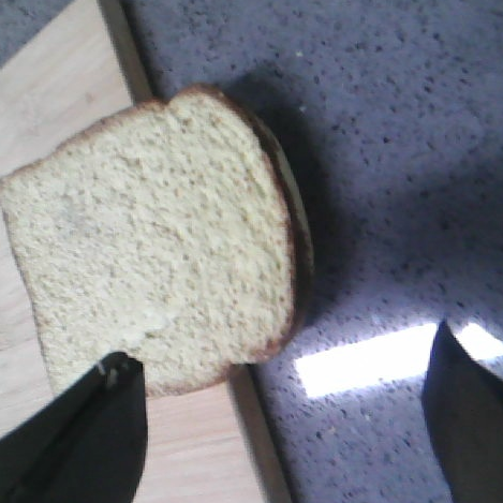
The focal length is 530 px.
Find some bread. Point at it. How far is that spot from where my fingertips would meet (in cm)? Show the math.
Where the fingertips would meet: pixel (283, 387), depth ≈ 11.7 cm
Bread: pixel (158, 233), depth ≈ 20.5 cm
Ahead = object depth − fingertip depth = 20.5 − 11.7 = 8.8 cm
Right of the fingertips ≈ -4.6 cm
Down from the fingertips ≈ -3.6 cm
Total distance = √(ahead² + right² + down²) = √(8.8² + (-4.6)² + (-3.6)²) = 10.6 cm
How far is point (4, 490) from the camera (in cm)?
6.6
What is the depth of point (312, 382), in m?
0.213
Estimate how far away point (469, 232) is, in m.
0.179
